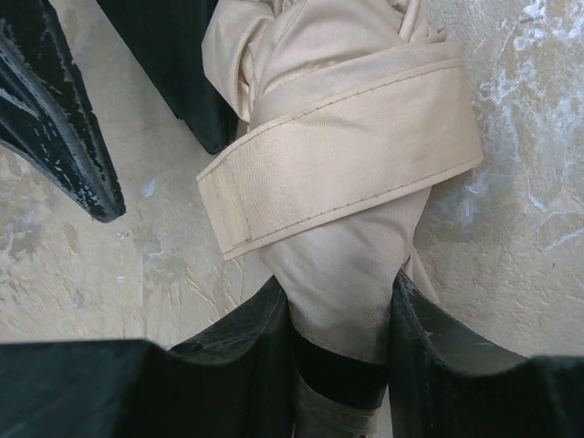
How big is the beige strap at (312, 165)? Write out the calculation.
True size: about 8.1 cm
Opposite edges: (205, 204), (470, 108)
Size in the image = sqrt((470 - 205)^2 + (204 - 108)^2) = 282 px
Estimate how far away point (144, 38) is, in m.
0.136
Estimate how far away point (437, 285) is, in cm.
15.2
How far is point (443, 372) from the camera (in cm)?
6.1
